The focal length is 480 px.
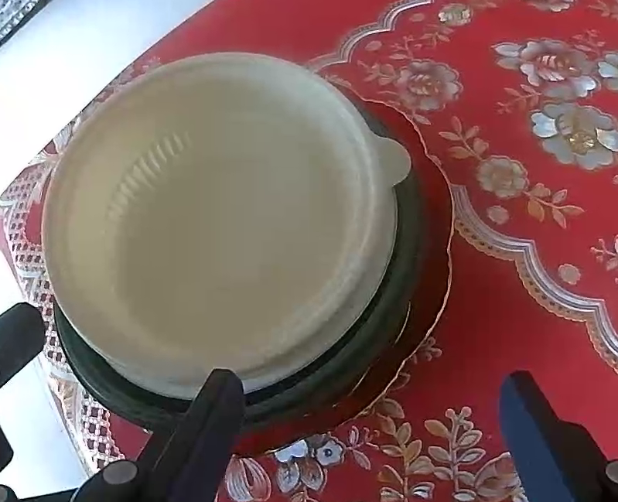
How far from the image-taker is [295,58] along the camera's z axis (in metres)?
0.343

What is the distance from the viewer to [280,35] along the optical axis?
1.191ft

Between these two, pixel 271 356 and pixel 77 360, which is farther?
pixel 77 360

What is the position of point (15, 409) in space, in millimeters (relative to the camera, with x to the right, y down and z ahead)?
(-927, 478, 1218)

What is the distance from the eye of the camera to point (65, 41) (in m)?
2.043

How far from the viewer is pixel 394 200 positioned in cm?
18.0

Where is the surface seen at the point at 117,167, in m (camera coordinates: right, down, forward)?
(-0.089, -0.038, 0.207)

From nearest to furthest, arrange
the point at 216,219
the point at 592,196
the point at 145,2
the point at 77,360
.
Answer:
the point at 77,360 → the point at 216,219 → the point at 592,196 → the point at 145,2

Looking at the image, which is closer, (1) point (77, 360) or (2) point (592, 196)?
(1) point (77, 360)

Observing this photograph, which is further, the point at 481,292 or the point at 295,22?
the point at 295,22

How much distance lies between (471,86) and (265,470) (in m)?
0.262

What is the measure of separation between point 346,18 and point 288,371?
297mm

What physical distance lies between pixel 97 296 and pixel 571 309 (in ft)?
0.722

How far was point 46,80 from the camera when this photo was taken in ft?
6.295

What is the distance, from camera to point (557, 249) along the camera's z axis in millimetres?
226

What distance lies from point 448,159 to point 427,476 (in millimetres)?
176

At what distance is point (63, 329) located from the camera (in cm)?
19.0

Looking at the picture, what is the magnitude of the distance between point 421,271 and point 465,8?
25.6 cm

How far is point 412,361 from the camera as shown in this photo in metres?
0.226

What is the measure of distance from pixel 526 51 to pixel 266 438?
292 millimetres

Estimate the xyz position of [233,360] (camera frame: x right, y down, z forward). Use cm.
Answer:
(-2.6, 3.7, 16.0)

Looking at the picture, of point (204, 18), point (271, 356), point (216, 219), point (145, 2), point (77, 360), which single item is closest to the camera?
point (271, 356)

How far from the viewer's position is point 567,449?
0.077 m
